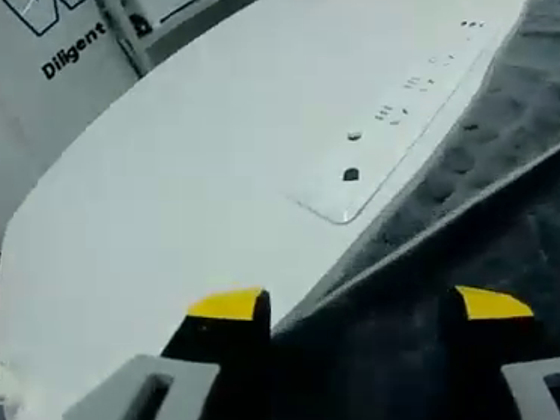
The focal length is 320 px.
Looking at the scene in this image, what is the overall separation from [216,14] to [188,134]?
222.2 cm

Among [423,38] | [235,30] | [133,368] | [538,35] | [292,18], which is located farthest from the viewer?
[235,30]

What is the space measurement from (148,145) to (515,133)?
0.37 meters

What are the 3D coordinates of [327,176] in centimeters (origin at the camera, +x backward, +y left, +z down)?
(-20.2, -3.0, -2.1)

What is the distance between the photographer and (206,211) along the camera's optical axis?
23.5cm

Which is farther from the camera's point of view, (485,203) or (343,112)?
(343,112)

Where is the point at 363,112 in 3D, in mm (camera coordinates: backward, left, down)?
(-227, -62, -74)

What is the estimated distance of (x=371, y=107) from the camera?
22.5 centimetres

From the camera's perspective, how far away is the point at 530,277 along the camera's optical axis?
0.10 metres

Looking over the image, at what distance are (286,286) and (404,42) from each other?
26.0cm

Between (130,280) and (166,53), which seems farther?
(166,53)

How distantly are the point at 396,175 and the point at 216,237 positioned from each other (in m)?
0.12

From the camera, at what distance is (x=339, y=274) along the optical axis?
15.7 cm

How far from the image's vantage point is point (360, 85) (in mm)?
250

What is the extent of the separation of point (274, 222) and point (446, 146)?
0.379ft

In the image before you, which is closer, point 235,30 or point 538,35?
point 538,35

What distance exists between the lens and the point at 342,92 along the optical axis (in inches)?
9.97

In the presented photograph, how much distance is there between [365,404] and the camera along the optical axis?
0.351ft

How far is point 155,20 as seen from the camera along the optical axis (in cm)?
158.7

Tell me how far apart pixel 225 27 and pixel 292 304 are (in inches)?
24.36

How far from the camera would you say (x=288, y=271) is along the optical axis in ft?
0.57

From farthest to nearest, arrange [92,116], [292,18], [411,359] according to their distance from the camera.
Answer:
1. [92,116]
2. [292,18]
3. [411,359]

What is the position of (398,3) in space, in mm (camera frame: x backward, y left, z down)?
(-342, -150, -278)
